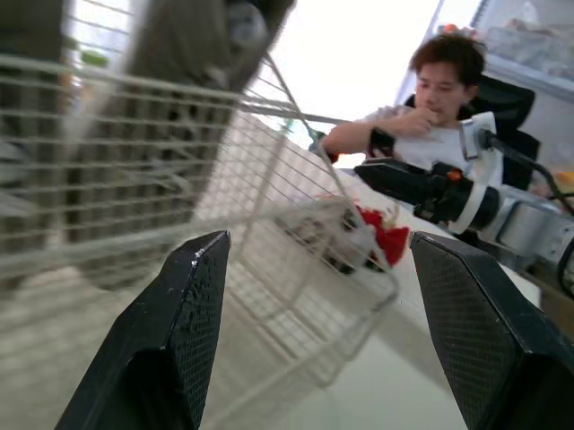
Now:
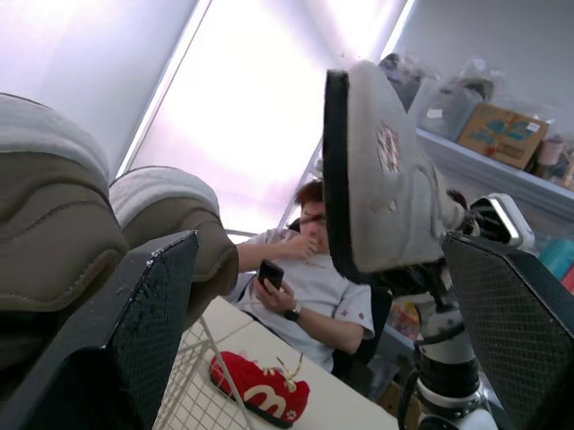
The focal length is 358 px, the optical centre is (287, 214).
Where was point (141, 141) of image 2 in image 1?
hidden
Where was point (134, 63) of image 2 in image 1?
out of view
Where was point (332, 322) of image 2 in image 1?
hidden
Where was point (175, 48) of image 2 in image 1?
out of view
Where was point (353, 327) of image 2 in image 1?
hidden
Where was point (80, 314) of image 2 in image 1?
on the gripper
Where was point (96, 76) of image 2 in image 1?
out of view
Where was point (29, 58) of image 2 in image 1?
out of view
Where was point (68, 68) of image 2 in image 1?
out of view
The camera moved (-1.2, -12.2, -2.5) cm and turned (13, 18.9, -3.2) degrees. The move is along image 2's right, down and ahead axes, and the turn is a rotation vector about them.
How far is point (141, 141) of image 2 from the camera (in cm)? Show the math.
In image 1: hidden, so can't triangulate
Estimated depth ≈ 107.4 cm
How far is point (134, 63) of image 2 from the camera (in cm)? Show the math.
In image 1: out of view, so can't triangulate
Estimated depth ≈ 94.7 cm
